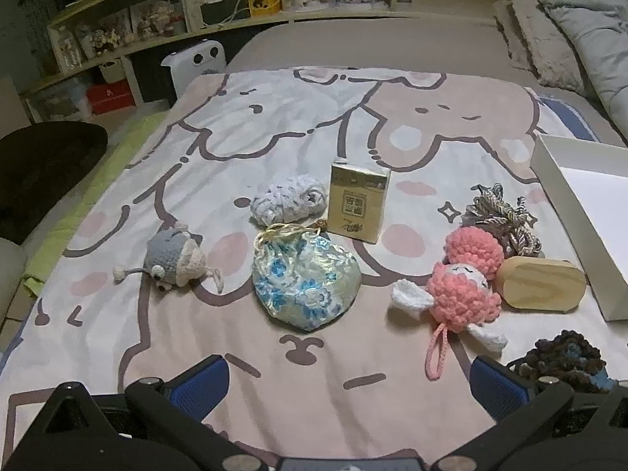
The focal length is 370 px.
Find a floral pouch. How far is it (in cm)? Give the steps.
Location: (305, 283)
Opposite edges: (252, 274), (360, 285)
Size in pixels = sqrt((360 - 252)**2 + (285 - 274)**2) = 109 px
Actual size ~ 9.4 cm
Depth = focal length * actual size / size in pixels = 370 * 9.4 / 109 = 31.9 cm
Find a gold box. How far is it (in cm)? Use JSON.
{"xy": [358, 201], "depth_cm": 33.9}
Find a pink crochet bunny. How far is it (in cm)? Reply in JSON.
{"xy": [462, 290], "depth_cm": 27.4}
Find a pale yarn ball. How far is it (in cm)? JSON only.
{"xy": [288, 203], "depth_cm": 36.5}
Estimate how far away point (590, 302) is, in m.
0.311
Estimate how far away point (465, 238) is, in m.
0.319
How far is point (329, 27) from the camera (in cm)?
90.7
